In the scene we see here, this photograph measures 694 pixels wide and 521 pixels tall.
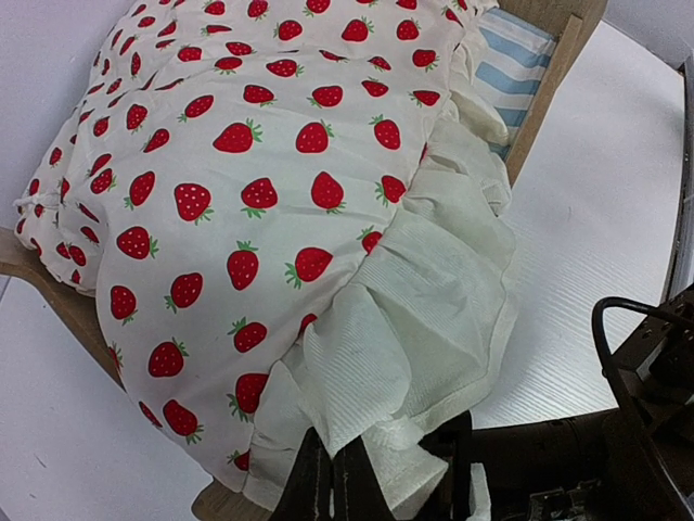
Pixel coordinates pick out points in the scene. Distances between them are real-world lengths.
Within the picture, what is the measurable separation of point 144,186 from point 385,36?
7.14 inches

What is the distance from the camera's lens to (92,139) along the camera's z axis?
19.4cm

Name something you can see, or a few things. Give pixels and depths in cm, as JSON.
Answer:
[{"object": "blue-and-white striped mattress", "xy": [522, 65], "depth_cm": 28.0}]

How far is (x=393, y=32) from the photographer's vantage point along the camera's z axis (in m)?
0.222

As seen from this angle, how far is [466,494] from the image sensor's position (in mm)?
112

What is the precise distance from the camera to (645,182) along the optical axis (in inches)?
12.97

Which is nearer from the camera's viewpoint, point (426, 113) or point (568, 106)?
point (426, 113)

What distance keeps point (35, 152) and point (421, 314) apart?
1.625 ft

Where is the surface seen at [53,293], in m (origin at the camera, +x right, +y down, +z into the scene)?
(-0.238, 0.033, 0.247)

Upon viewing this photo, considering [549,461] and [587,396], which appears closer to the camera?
[549,461]

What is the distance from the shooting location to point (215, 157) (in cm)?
16.7

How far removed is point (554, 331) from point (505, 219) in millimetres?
118

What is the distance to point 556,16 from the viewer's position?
26.6 centimetres

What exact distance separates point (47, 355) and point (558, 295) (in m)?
0.570

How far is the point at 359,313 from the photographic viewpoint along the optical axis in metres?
0.139

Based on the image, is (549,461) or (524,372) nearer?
(549,461)

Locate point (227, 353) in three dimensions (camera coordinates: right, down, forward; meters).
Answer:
(-0.047, 0.043, 0.151)

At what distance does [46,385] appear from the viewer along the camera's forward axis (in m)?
0.331
